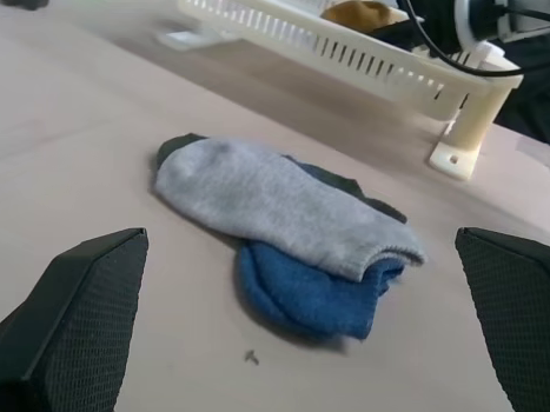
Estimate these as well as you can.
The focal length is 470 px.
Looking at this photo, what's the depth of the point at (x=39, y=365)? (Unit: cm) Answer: 6 centimetres.
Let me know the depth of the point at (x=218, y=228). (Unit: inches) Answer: 11 inches.
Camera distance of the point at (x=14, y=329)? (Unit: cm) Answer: 6 centimetres.
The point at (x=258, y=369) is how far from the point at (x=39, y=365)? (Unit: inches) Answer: 6 inches.
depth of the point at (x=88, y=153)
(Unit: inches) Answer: 13 inches.
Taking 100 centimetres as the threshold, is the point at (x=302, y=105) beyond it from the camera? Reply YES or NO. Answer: NO.
